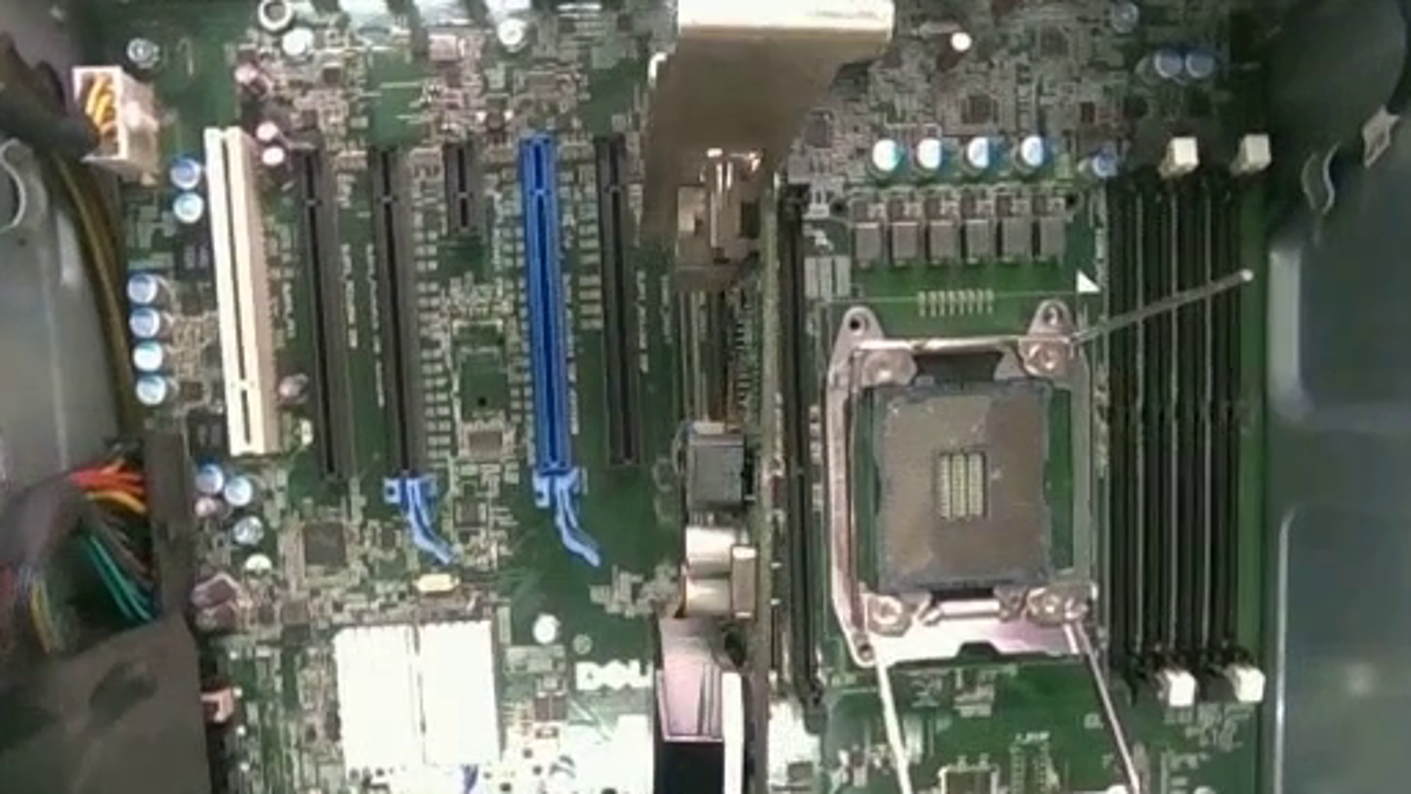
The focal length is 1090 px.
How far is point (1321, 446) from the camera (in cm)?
29.2
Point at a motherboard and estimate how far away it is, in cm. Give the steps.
Location: (451, 397)
Edge pixels: (198, 466), (1258, 393)
Size in the image = √((1258 − 198)² + (466 − 393)²) = 1063 px
Physical size ≈ 30.2 cm
Distance from the camera = focal length × physical size ÷ size in the image = 1090 × 30.2 ÷ 1063 = 31.0 cm
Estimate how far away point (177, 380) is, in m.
0.299
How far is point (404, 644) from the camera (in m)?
0.307
